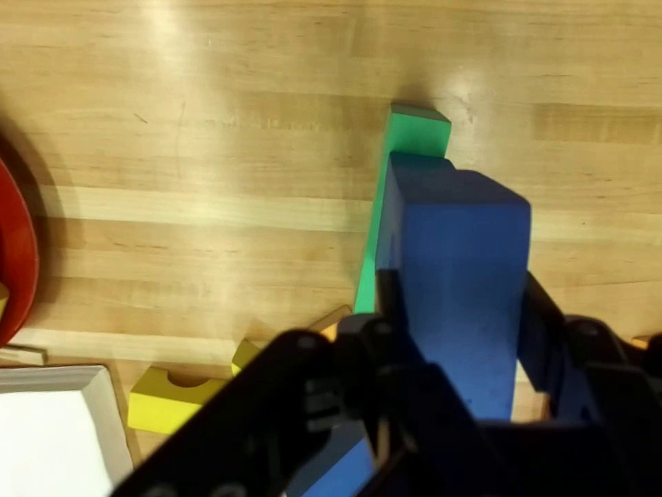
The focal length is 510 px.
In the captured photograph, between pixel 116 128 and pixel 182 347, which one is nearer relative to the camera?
pixel 116 128

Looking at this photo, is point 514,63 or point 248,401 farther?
point 514,63

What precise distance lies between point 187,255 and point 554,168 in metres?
0.296

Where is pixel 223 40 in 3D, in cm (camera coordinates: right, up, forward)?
(-7.5, 14.6, 36.0)

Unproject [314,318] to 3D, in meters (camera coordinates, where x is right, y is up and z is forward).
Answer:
(-0.013, -0.059, 0.431)

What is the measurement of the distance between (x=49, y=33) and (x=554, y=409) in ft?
1.320

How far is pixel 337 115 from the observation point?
370 mm

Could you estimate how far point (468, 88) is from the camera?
1.165 ft

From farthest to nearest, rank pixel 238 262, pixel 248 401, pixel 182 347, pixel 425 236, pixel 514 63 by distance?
pixel 182 347, pixel 238 262, pixel 514 63, pixel 425 236, pixel 248 401

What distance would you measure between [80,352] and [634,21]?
20.10 inches

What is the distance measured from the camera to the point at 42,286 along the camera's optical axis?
1.459 feet

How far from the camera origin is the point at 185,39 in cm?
36.2

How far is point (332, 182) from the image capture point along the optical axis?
388 mm

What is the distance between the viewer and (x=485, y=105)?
358mm

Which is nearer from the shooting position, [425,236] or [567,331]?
[567,331]

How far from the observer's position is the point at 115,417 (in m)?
0.472

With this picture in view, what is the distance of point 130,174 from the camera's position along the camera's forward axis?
40.1 centimetres

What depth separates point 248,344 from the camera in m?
0.439

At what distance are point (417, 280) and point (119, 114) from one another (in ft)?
1.047

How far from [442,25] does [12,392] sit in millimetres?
449

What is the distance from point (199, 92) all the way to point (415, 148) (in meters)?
0.172

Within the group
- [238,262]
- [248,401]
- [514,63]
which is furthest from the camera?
[238,262]

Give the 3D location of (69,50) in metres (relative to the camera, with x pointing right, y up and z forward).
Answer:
(-0.185, 0.141, 0.373)
